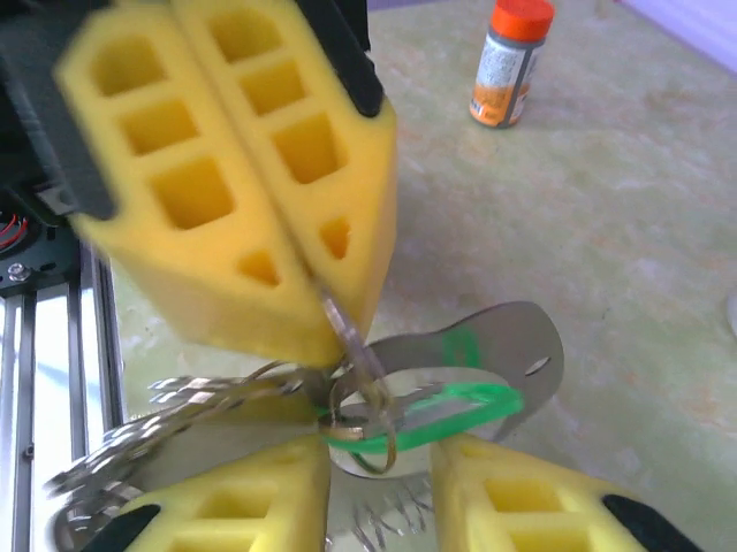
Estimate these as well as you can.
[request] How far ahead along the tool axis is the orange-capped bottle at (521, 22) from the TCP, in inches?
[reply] 14 in.
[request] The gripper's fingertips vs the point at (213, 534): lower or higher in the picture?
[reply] Higher.
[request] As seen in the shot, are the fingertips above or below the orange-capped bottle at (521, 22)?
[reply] Below.
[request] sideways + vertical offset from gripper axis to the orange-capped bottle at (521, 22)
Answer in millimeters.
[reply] Right by 123 mm, up by 110 mm.
